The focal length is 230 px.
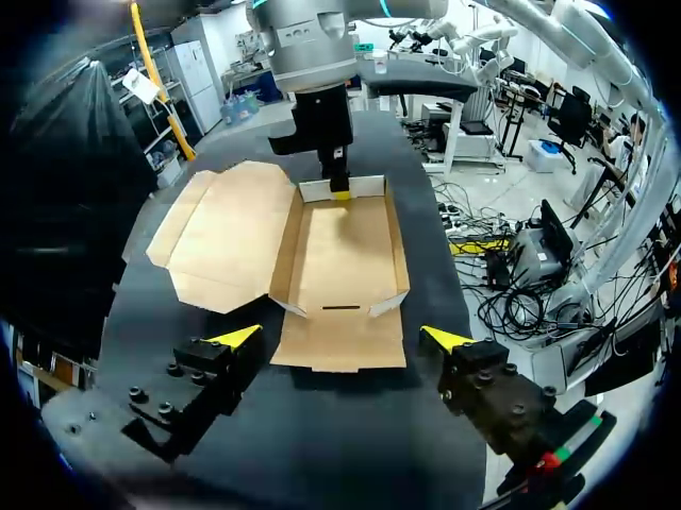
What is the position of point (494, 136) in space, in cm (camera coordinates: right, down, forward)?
(123.2, -91.7, 134.5)

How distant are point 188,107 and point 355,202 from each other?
13.396 feet

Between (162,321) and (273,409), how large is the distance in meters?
0.238

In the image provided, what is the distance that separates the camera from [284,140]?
9.49 inches

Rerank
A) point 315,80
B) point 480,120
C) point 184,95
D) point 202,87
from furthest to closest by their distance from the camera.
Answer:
point 202,87, point 184,95, point 480,120, point 315,80

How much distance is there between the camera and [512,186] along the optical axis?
144.3cm

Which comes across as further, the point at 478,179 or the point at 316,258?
the point at 478,179

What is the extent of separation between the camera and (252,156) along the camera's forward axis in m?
0.517

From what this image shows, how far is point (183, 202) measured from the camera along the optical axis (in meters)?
0.263

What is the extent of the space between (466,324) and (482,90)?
195.6 centimetres

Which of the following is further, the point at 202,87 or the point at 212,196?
the point at 202,87

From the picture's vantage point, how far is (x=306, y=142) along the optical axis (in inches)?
9.69

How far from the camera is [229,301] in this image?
21.4 cm

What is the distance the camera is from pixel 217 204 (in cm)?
28.1

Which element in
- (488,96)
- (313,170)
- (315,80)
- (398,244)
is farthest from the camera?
(488,96)

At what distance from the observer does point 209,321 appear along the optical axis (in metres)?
0.263

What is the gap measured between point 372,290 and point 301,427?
0.594ft

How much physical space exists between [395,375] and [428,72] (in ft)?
5.440

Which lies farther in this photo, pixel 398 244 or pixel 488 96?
pixel 488 96

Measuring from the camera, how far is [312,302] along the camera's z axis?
0.870 feet

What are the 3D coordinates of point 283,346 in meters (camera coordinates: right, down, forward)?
(-0.064, 0.107, 0.224)

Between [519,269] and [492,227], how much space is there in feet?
1.505

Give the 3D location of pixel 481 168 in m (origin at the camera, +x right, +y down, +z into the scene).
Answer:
(1.215, -0.709, 1.600)
